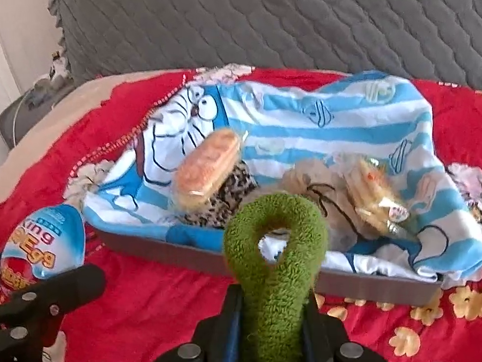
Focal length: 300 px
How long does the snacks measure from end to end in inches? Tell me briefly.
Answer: Best guess, 3.3 inches.
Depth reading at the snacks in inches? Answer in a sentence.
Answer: It's roughly 9.7 inches from the lens.
